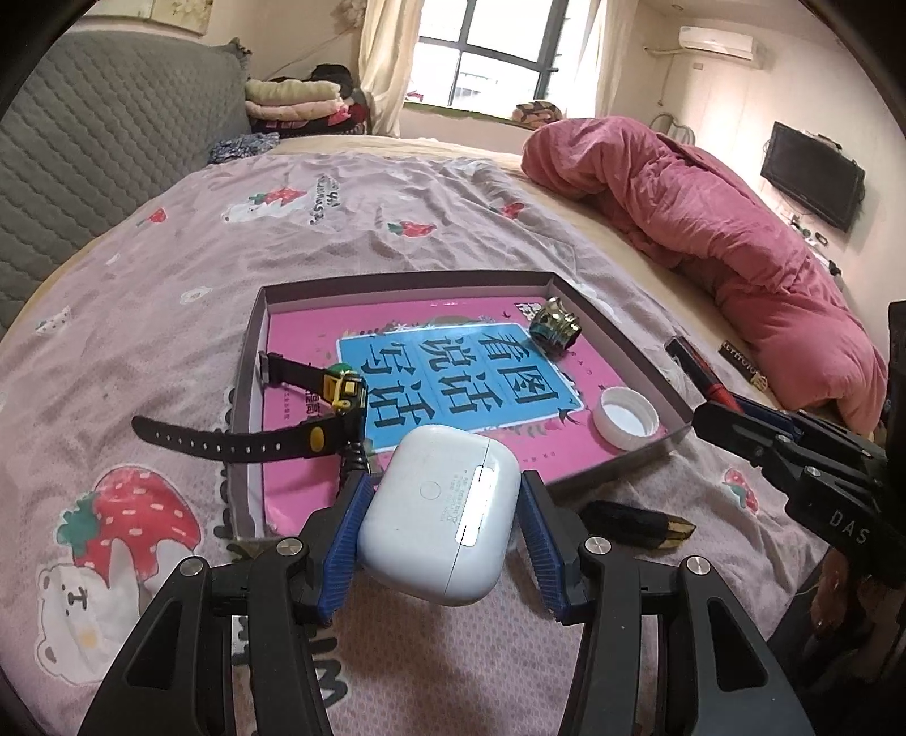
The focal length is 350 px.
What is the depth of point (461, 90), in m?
2.481
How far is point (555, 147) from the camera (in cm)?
80.3
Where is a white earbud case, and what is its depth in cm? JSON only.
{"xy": [439, 510], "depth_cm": 9.6}
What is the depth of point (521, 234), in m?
0.533
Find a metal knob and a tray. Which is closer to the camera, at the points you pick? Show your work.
Metal knob: pixel (558, 326), depth ≈ 28.0 cm
Tray: pixel (258, 340), depth ≈ 23.6 cm
Comparison: 23.6 < 28.0
Closer: tray
